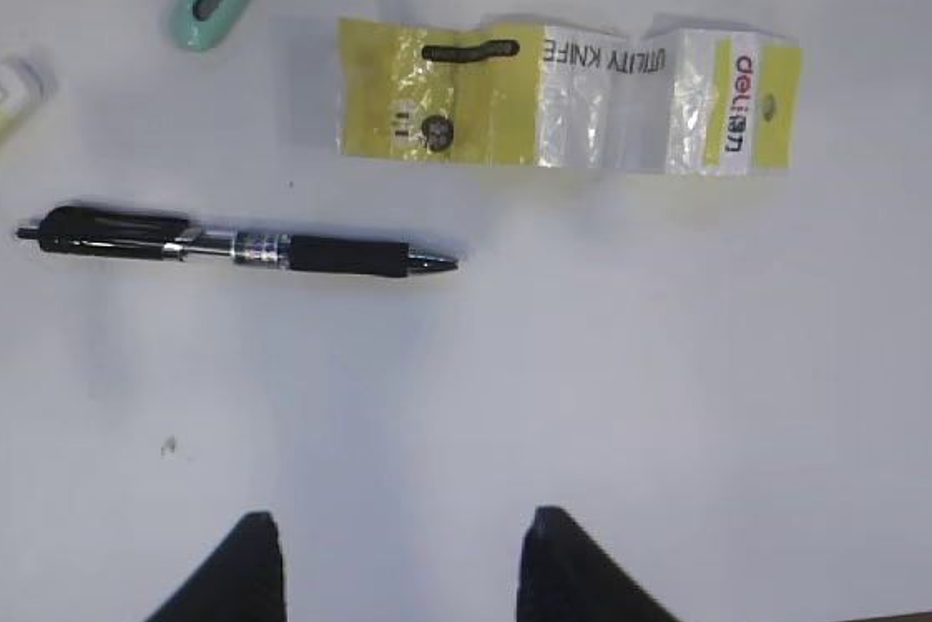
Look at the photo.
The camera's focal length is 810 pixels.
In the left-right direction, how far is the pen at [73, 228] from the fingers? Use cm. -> 10.2 left
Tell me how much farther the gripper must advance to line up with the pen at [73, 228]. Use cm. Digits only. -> 16.5
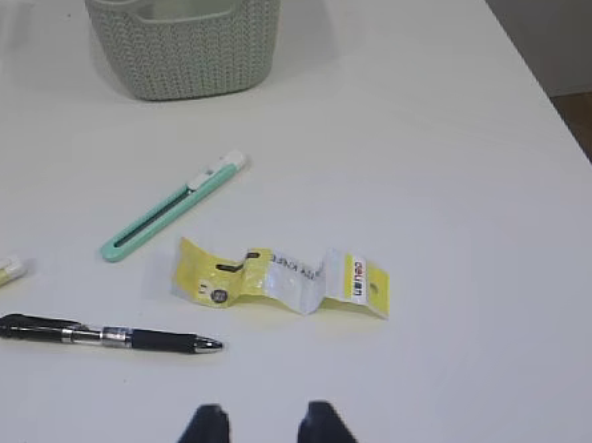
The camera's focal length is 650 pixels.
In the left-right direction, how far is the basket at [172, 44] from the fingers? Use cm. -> 5.5 left
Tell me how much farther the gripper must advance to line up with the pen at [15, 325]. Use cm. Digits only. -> 25.2
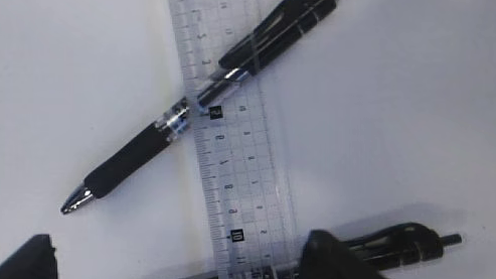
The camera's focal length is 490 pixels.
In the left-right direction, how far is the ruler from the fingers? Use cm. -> 1.8 right
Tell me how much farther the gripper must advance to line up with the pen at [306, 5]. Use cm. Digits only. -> 9.7
